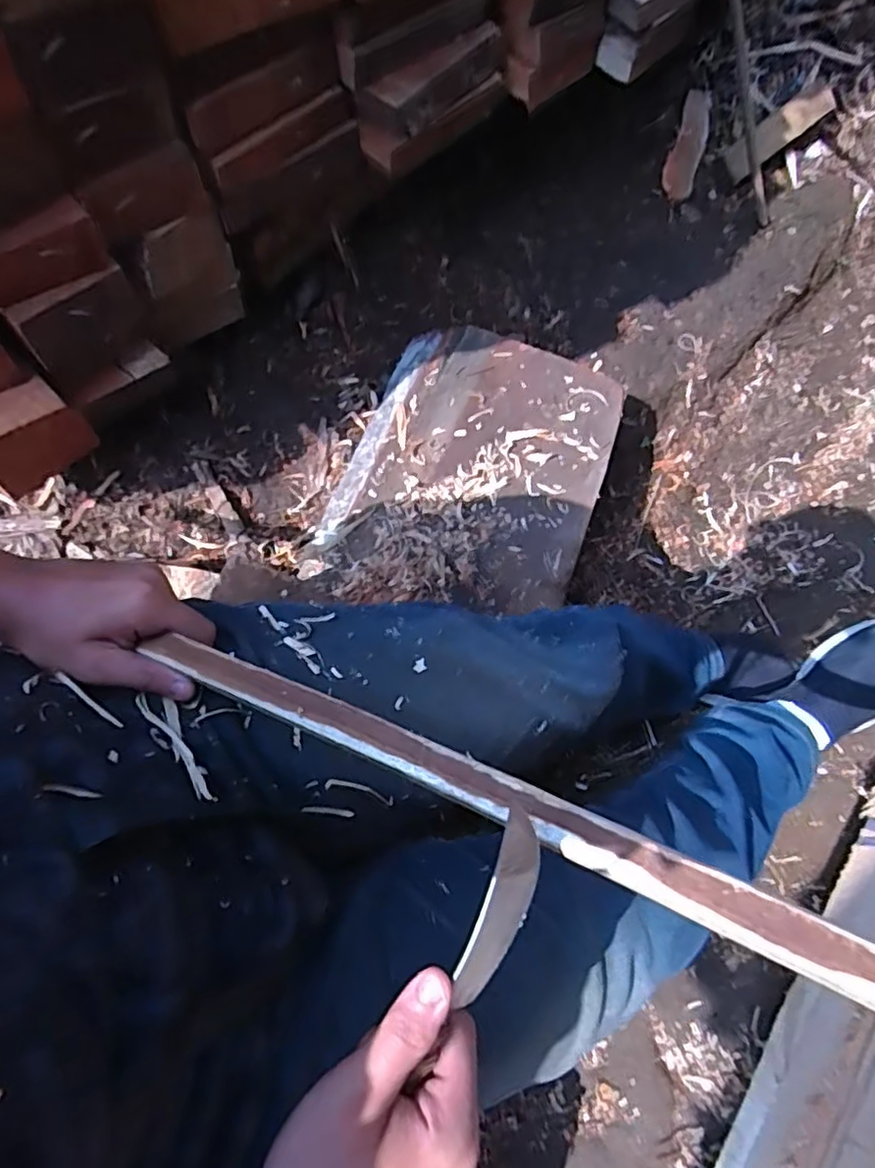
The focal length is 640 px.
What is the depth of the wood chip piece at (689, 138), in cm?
115.3
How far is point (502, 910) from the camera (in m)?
0.257
